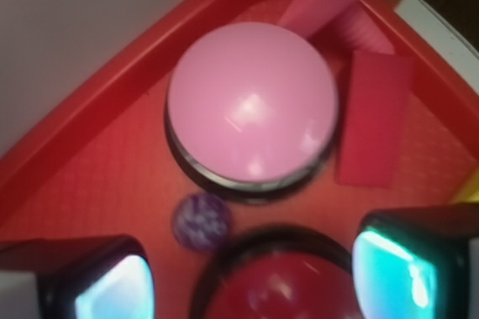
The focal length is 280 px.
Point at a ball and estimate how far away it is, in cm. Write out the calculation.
Pixel: (202, 222)
Edge pixels: (171, 222), (231, 222)
Size in pixels = 231 - 171 = 60 px
True size ≈ 2.7 cm
Depth = focal length × true size / size in pixels = 280 × 2.7 / 60 = 12.6 cm
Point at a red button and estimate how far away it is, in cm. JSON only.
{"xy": [277, 301], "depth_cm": 10.6}
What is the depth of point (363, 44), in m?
0.13
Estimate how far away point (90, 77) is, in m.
0.14
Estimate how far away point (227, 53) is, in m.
0.11
